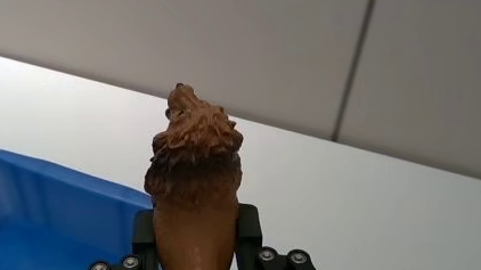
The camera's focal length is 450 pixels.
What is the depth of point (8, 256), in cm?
36.1
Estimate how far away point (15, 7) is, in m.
0.599
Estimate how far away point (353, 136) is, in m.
0.490
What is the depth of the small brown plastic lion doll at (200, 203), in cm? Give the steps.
Physical size: about 3.0 cm
Edges: (153, 198), (236, 207)
Size in pixels = sqrt((236 - 153)^2 + (207 - 198)^2) = 83 px
Depth = focal length * physical size / size in pixels = 450 * 3.0 / 83 = 16.3 cm
